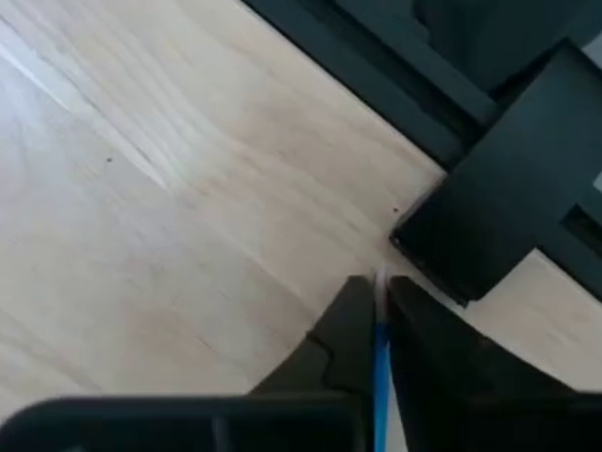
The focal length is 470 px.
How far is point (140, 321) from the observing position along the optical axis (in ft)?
0.380

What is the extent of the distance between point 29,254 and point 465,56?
11.4cm

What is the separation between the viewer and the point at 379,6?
10.9cm

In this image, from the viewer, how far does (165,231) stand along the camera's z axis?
11.4 centimetres

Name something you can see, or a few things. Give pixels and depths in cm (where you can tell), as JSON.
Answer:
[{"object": "clamp", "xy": [519, 191], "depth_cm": 10.2}, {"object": "blue pen", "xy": [378, 375]}]

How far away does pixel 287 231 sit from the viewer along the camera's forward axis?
112 millimetres

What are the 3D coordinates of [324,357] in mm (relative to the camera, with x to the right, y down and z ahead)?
(3, 19, 67)

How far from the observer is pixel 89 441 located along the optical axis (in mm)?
37

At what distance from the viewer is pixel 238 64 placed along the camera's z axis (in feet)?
0.362

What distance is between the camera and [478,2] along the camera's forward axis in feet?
0.355

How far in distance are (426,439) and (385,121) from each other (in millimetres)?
69

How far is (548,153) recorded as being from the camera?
0.101 m

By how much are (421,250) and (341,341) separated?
0.136 ft

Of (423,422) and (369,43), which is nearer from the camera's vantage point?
(423,422)

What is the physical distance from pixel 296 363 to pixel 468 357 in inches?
0.96

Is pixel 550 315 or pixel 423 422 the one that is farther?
pixel 550 315

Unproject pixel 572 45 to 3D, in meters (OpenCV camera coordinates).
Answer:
(0.062, -0.041, 0.102)
